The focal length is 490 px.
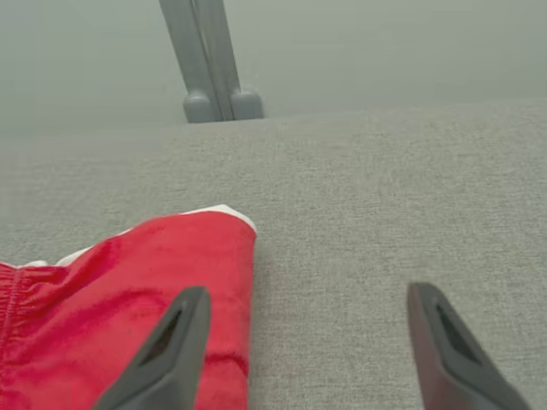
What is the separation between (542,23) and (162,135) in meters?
0.479

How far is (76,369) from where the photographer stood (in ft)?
0.628

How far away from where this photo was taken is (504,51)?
2.035 ft

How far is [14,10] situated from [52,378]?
59.2 centimetres

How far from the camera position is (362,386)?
8.27 inches

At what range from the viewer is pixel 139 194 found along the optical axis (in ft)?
1.100

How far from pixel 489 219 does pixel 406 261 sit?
6.0 centimetres

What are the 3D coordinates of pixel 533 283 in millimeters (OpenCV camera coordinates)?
(132, 40, 242)

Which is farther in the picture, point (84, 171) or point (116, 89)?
point (116, 89)

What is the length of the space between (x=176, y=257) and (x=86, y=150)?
0.673 ft

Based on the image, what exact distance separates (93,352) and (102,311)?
0.072 ft

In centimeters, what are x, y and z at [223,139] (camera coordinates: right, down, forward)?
(-3.8, -4.9, 38.4)

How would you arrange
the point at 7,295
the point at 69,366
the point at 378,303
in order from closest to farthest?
the point at 69,366
the point at 7,295
the point at 378,303

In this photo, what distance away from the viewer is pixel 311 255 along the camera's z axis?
27.2cm

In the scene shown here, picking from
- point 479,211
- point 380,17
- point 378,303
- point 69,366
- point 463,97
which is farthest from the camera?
point 463,97

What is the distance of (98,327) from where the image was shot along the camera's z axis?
0.207 meters

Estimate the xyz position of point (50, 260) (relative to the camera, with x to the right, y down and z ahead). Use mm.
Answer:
(-133, 33, 293)

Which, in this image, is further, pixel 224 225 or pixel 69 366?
pixel 224 225

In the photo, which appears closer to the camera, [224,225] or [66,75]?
[224,225]

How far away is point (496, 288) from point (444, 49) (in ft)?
1.509

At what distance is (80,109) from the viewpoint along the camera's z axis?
2.400ft

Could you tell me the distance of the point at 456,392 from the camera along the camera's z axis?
0.078m

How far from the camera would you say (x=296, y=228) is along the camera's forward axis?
290mm
